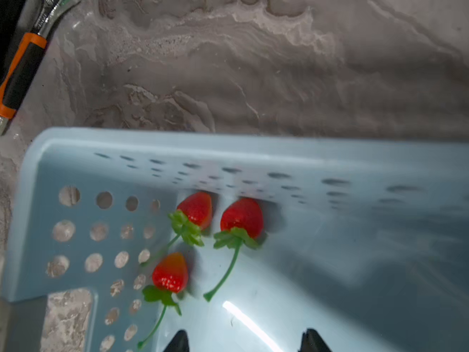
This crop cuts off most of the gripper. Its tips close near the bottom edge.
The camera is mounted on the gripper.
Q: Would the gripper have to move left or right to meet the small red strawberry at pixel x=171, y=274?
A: Left.
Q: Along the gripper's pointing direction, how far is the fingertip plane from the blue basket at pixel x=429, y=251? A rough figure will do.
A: 3 centimeters.
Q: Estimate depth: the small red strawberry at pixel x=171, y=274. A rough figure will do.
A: 14 centimeters.
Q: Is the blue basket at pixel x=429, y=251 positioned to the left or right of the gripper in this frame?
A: Right.
